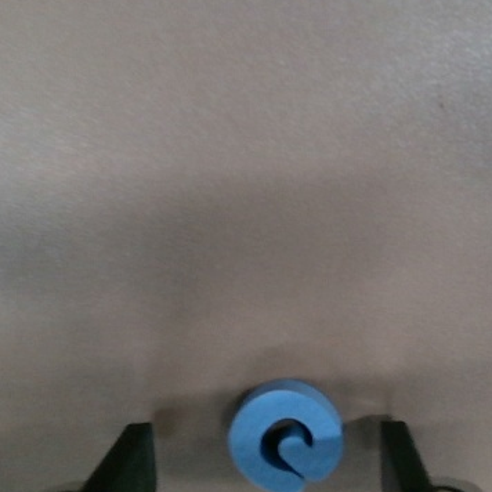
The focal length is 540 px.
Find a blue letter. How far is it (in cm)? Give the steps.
Location: (286, 436)
Endpoints: (237, 466), (333, 406)
Apparent size = √((333 - 237)² + (466 - 406)²) = 113 px
Real size ≈ 3.2 cm
Depth = focal length × real size / apparent size = 540 × 3.2 / 113 = 15.3 cm
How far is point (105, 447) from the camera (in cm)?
16.2
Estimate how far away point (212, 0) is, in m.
0.14
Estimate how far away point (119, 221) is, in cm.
14.9
